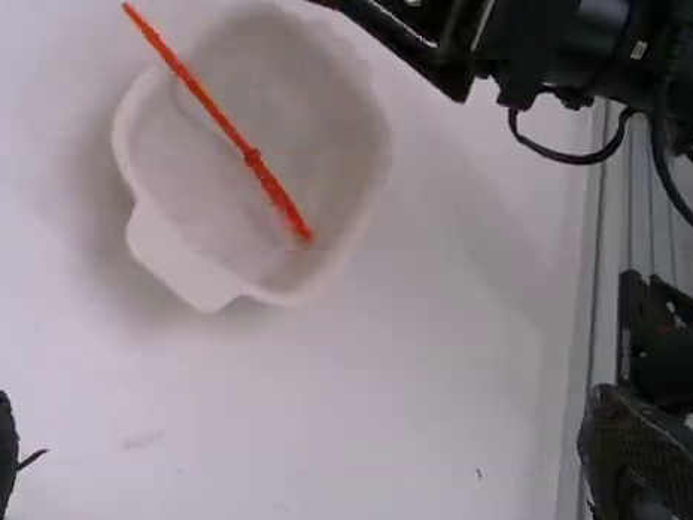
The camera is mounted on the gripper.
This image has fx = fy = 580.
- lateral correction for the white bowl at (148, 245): left
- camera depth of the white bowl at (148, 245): 26 centimetres
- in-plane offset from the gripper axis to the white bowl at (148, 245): left: 7 centimetres, then down: 6 centimetres
